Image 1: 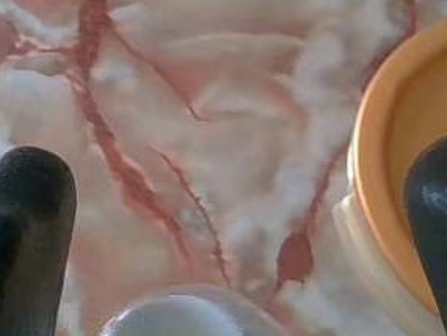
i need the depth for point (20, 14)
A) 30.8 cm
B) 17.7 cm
A
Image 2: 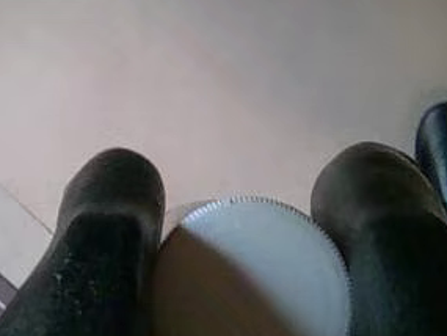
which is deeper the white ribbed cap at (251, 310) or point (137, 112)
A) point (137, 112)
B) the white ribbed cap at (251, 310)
A
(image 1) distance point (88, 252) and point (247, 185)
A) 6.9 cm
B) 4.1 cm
A
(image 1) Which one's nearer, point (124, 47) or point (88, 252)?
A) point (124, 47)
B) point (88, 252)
B
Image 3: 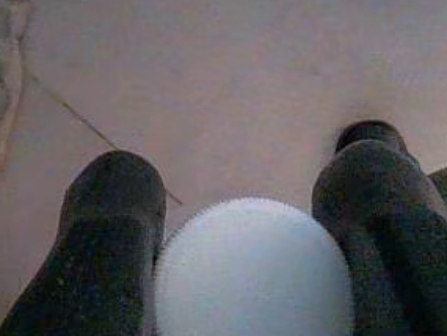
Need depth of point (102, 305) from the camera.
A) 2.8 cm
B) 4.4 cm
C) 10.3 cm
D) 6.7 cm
D
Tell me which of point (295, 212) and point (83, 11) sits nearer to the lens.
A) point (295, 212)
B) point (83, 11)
A
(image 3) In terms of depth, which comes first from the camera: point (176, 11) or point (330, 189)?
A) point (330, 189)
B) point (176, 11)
A
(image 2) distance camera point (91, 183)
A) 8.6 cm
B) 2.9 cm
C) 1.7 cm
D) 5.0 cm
A
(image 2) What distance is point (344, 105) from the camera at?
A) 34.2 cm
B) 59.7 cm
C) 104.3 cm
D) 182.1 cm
B
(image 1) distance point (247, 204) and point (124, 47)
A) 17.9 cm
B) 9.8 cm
B
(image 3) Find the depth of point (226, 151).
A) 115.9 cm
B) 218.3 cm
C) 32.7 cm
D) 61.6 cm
D
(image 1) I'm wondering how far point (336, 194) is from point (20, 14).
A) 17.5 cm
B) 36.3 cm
A
